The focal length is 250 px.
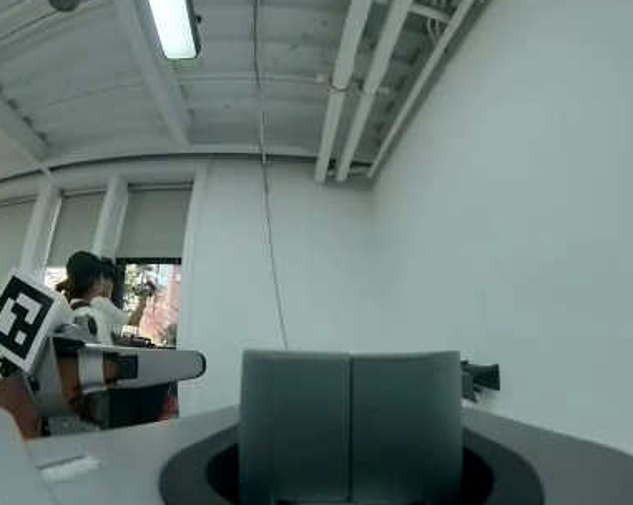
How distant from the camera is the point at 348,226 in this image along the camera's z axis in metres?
2.038

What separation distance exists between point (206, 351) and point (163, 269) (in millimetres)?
811

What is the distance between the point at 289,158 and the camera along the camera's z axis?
222.6cm

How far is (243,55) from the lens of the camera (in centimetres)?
139.9

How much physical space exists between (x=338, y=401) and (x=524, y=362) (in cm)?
86.1

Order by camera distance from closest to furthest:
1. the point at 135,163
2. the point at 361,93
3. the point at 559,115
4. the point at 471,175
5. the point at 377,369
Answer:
the point at 377,369 → the point at 559,115 → the point at 471,175 → the point at 361,93 → the point at 135,163

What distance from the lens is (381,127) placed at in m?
1.968

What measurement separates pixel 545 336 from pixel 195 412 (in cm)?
205.4

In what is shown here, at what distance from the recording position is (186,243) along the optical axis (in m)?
1.878

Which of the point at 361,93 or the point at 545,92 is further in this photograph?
the point at 361,93

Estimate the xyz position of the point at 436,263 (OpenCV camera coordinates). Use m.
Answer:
(0.576, 0.047, 1.120)

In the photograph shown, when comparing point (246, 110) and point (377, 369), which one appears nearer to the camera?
point (377, 369)

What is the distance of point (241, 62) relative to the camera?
1445mm

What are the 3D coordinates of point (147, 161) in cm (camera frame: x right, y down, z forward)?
(-153.5, -82.2, 205.2)

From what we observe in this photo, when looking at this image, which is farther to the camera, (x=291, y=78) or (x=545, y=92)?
(x=291, y=78)

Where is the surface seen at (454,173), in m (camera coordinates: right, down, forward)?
(0.601, -0.364, 0.992)

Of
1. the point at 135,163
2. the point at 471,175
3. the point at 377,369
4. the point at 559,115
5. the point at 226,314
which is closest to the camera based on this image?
the point at 377,369

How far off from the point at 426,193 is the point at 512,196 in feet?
1.935

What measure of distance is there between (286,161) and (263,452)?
2.338 metres

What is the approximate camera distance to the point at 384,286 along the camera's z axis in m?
1.747

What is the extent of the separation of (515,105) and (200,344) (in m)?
2.166

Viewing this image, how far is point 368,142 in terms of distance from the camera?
2107 millimetres

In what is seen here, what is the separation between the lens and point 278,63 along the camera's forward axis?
1.468m
